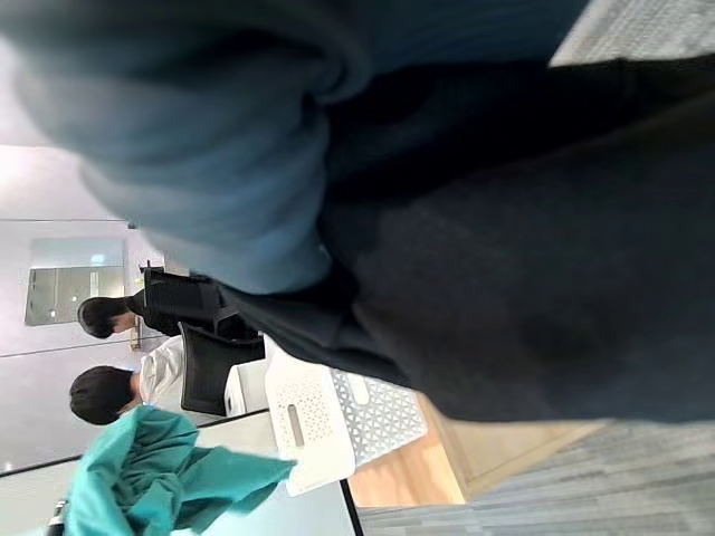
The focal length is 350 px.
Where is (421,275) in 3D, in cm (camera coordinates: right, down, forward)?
(1.8, -0.2, 7.9)

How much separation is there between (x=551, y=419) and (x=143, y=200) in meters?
0.09

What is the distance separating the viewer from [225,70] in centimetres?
5.1

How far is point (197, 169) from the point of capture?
6.1 cm

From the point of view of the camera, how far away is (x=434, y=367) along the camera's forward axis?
8.2 centimetres

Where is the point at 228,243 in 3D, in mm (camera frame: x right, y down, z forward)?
(-25, -9, 79)

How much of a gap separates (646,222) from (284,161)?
6.5 centimetres

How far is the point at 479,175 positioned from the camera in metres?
0.07

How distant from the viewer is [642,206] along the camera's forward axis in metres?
0.06

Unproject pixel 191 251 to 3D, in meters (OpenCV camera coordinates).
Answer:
(-0.035, -0.008, 0.082)

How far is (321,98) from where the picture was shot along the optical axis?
0.209 ft

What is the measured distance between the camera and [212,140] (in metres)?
0.06

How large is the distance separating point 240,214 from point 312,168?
0.056 ft

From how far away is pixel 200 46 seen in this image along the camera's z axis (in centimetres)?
4.8

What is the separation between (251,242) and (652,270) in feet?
0.25

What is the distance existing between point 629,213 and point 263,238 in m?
0.07

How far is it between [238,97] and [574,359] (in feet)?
0.25

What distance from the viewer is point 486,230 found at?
2.84 inches
